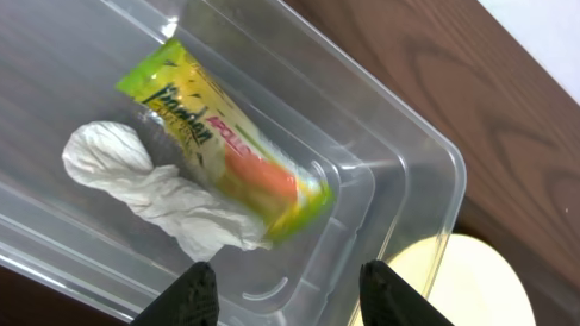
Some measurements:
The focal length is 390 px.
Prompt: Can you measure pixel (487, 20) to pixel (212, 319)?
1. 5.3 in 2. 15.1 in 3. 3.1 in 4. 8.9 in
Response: 2

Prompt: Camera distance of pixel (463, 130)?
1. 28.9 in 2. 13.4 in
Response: 2

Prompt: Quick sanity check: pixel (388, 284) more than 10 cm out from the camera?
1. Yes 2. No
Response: 2

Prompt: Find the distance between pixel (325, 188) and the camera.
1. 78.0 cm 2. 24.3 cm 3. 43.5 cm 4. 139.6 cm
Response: 2

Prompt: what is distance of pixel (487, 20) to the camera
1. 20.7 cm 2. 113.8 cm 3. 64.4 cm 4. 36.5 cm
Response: 4

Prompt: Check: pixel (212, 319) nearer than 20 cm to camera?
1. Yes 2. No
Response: 1

